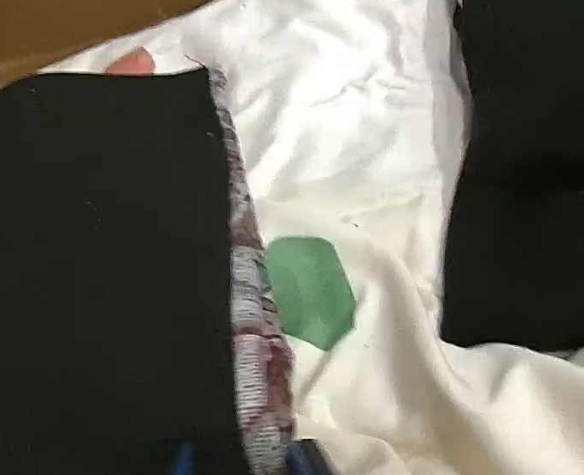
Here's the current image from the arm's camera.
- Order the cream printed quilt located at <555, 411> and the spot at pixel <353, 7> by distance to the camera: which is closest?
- The cream printed quilt located at <555, 411> is nearer.
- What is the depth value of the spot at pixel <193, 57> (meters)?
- The depth is 0.367 m.
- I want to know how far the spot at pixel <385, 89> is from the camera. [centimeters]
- The spot at pixel <385, 89> sits about 30.9 cm away.
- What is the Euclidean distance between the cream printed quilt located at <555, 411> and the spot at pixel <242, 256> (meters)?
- approx 0.116 m
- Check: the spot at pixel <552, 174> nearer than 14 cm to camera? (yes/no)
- No
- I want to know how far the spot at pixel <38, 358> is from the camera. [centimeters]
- Looks like 20.1 cm.
